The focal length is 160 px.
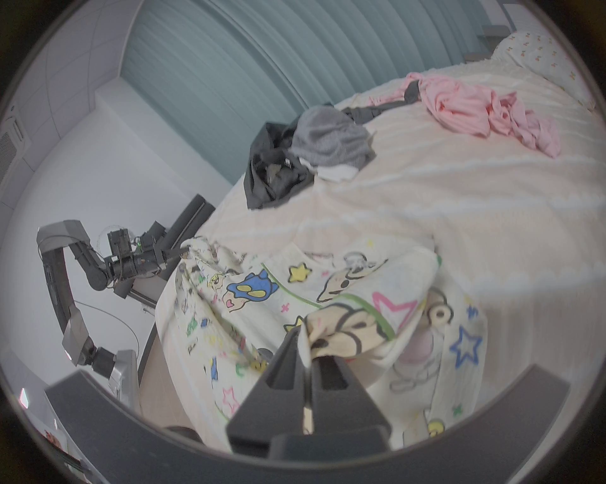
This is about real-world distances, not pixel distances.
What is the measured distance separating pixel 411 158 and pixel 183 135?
2.662 metres

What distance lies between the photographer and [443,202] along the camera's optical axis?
0.128m

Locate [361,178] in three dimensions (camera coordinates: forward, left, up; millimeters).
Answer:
(235, -92, 100)

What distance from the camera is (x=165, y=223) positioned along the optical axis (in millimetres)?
1722

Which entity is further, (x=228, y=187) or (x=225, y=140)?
(x=228, y=187)

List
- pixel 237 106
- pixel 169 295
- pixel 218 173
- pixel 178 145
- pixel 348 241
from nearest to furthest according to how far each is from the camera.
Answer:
pixel 348 241
pixel 169 295
pixel 237 106
pixel 178 145
pixel 218 173

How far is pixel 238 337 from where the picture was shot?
0.162 meters

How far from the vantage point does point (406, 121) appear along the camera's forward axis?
0.263m

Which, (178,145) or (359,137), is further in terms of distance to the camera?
(178,145)

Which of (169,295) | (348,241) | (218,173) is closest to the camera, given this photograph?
(348,241)

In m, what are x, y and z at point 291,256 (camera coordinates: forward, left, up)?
(0.207, 0.014, -0.017)

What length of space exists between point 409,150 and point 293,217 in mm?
222

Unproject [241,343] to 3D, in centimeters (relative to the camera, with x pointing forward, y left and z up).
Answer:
(15.3, 6.5, -10.9)

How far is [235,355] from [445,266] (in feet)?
0.662

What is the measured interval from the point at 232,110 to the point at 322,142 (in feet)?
5.797

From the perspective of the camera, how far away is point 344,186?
9.67 inches

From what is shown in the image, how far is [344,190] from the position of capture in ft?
0.789

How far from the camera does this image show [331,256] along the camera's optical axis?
176mm

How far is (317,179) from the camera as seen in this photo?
304 mm

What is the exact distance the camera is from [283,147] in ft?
1.382

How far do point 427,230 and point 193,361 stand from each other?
377mm

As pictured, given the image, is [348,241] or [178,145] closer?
[348,241]

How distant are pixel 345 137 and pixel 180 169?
7.872 feet
